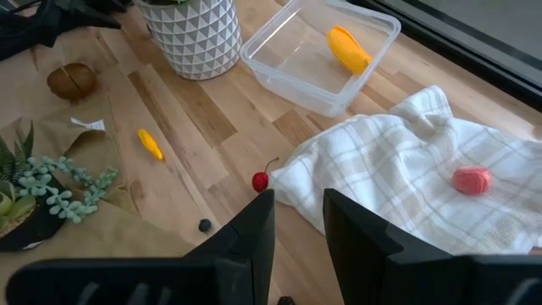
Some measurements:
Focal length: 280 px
gap fingertips the red cherry at 260,180 (cm): 21.6
